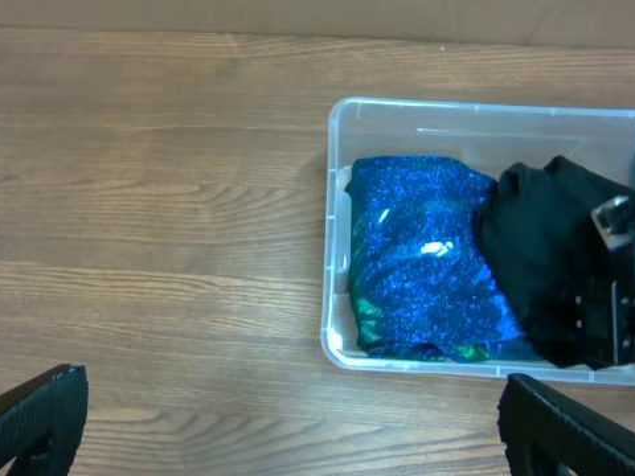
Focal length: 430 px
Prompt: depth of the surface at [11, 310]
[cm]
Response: That's 50.7 centimetres.

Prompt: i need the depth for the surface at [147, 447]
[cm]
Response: Approximately 47.0 centimetres.

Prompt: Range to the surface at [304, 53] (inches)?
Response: The surface at [304, 53] sits about 25.2 inches away.

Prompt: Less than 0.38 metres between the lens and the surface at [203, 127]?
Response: No

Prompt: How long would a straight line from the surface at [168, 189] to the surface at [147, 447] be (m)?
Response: About 0.316 metres, straight-line.

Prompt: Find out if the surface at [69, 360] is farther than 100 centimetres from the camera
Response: No

